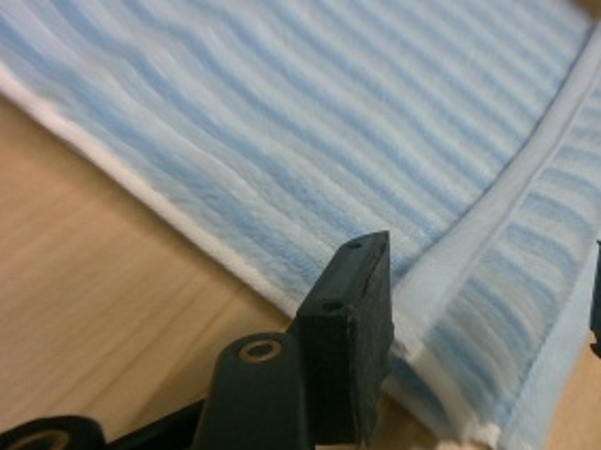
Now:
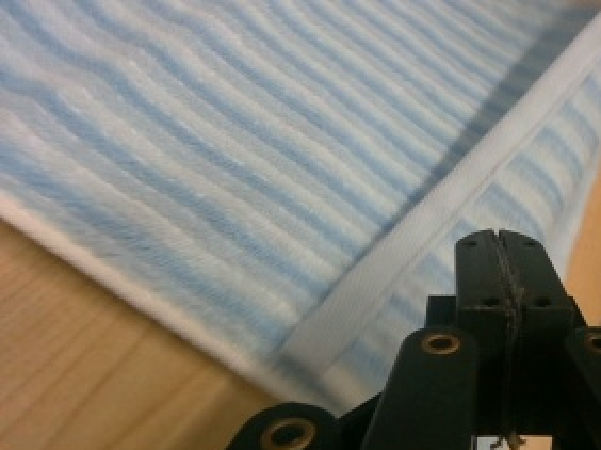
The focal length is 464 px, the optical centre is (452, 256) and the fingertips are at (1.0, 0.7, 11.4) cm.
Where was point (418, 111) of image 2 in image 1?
[474, 91]
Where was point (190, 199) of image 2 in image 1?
[256, 155]
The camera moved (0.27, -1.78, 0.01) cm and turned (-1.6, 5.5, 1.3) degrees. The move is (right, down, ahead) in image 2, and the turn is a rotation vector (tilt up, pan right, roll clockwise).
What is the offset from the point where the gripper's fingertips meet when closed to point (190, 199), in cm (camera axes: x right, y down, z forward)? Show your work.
Match in image 1: (256, 155)
Lens distortion: small
With the camera's turn undone = (256, 155) rotated by (1.6, -5.5, -1.3) degrees = (197, 141)
Parallax in y = 141 - 199 = -58 px
Pixels from centre = 141 - 256 = -115 px
Depth = (focal length * move down - pixels from centre * move ahead) / parallax = (464 * (-1.78) - (-115) * 0.01) / (-58) = (-825.92 - (-1.15)) / (-58) = -824.77 / (-58) = 14.2 cm
Right of the camera = (x - centre x) * depth / focal length = (190 - 452) * 14.2 / 464 = -8.0 cm
Down from the camera = (y - centre y) * depth / focal length = (199 - 256) * 14.2 / 464 = -1.7 cm
Offset = (right, down, depth) - fingertips = (-8.0, -1.7, 14.2) - (1.0, 0.7, 11.4) = (-9.0, -2.4, 2.8) cm
Would closing now pinch that exact spot? no
